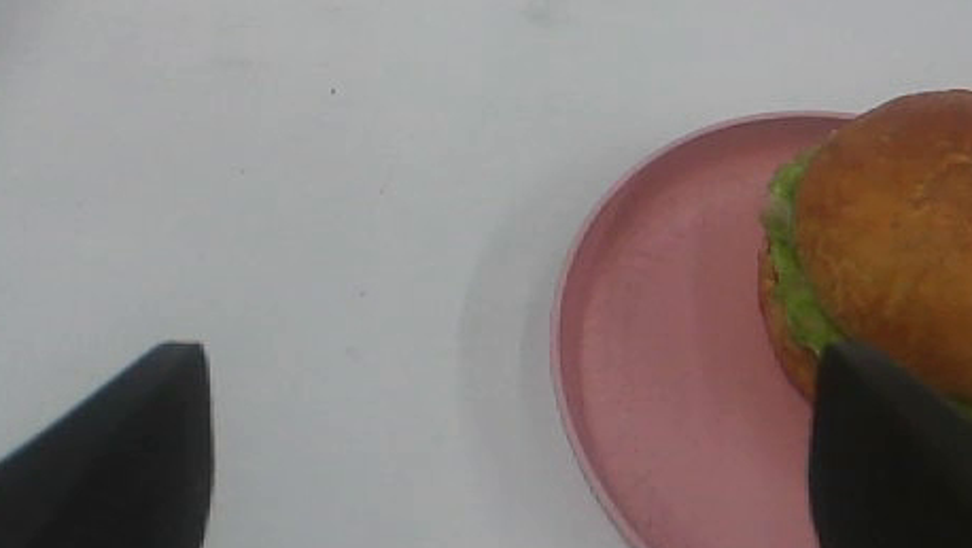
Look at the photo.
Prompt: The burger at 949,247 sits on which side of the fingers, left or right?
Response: right

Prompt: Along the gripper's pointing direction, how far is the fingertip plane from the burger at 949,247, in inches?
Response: around 6.7 in

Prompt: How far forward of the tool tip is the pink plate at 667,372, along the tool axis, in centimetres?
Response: around 21.4 cm

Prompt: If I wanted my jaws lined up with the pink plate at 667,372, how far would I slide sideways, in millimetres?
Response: 57 mm to the right

